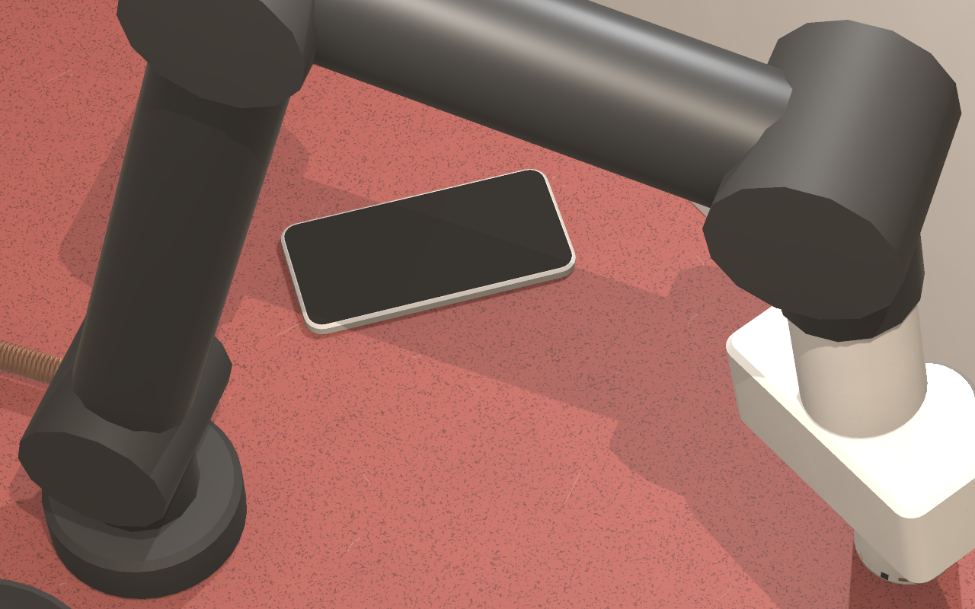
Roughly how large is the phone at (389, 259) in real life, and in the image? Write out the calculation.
Physical span ≈ 15.4 cm
Opposite edges: (293, 283), (561, 218)
Apparent span = √((561 - 293)² + (283 - 218)²) = 276 px
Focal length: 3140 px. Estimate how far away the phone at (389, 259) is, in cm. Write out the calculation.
Distance = focal length × physical span / apparent span = 3140 × 15.4 / 276 = 175.2 cm
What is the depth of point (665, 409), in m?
1.67
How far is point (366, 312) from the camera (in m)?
1.71
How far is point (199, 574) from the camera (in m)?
1.61
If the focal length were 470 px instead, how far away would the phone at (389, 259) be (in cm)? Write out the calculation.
Distance = focal length × physical span / apparent span = 470 × 15.4 / 276 = 26.2 cm
